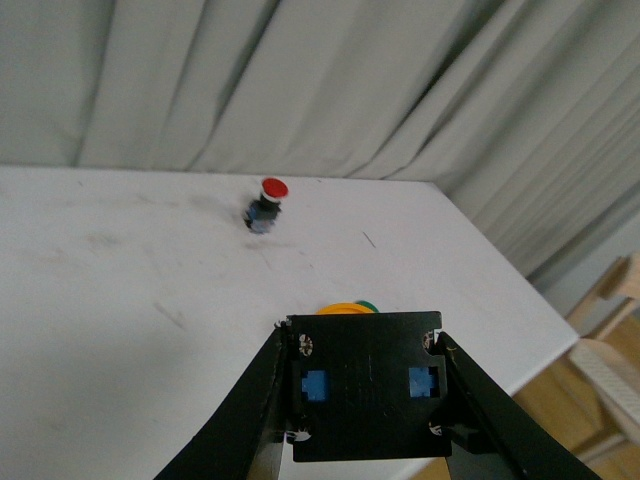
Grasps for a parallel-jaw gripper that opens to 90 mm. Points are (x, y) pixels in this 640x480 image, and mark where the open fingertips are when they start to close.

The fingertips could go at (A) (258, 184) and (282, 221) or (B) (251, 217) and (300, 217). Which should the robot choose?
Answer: A

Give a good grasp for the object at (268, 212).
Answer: [[249, 199], [286, 205]]

